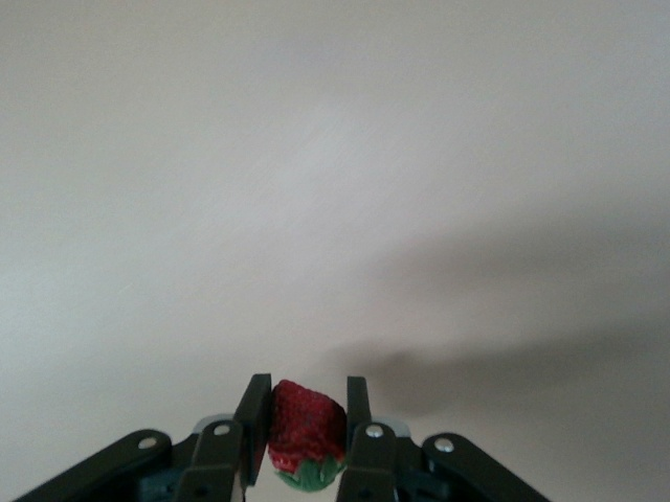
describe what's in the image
A black two-finger gripper is holding a red strawberry with a green top in front of a plain, pale surface with soft shadows on it.
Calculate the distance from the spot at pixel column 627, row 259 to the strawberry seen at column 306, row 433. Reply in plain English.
~15.2 centimeters
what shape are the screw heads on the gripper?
The screw heads are round.
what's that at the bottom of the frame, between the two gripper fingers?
a strawberry
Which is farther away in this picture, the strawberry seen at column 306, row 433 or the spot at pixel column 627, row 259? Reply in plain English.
The spot at pixel column 627, row 259 is deeper.
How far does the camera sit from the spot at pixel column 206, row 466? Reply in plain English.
About 9.6 centimeters from the camera.
